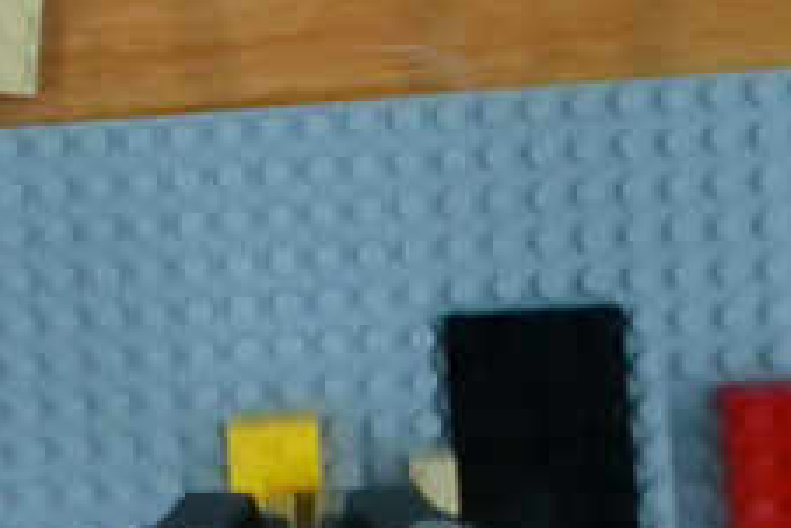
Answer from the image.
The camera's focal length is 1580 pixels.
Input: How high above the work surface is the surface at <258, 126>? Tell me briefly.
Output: Measured up from the work surface, the surface at <258, 126> is at 0.0 cm.
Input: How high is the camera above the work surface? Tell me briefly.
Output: The camera is 28.5 cm above the work surface.
